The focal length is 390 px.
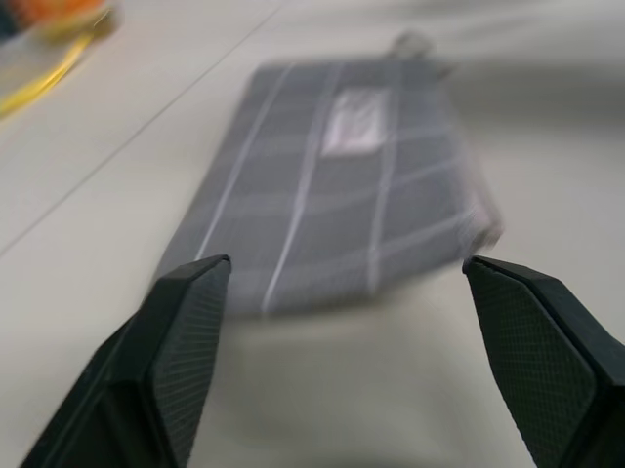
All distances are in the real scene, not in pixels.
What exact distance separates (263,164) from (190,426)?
0.505 ft

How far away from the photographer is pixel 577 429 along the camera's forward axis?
0.198ft

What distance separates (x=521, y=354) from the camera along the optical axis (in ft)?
0.24

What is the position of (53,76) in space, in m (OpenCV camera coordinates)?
(-0.245, -0.152, 0.361)

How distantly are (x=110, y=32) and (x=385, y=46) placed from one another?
13.88 inches

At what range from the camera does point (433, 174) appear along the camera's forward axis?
0.18 meters

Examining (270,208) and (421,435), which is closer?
(421,435)

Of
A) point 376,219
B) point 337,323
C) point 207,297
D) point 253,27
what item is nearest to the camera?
point 207,297

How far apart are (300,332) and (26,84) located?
15.02 inches

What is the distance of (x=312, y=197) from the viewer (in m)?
0.18

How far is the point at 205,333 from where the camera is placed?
0.262 ft

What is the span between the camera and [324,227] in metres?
0.16

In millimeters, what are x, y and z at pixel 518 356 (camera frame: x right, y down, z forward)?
(41, 24, 76)

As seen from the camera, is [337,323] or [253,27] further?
[253,27]

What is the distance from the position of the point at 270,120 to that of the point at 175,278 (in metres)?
0.18

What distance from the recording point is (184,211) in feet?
0.62

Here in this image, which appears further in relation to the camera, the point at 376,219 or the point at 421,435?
the point at 376,219

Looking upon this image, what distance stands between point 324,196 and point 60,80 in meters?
0.34

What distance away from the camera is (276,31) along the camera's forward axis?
1.199 ft

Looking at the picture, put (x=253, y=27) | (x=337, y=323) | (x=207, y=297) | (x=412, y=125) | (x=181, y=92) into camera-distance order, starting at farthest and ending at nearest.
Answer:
(x=253, y=27)
(x=181, y=92)
(x=412, y=125)
(x=337, y=323)
(x=207, y=297)

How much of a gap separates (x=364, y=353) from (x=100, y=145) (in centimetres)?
23.4

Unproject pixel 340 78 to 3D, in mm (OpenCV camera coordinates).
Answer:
(20, -108, 263)

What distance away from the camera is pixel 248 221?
0.570ft
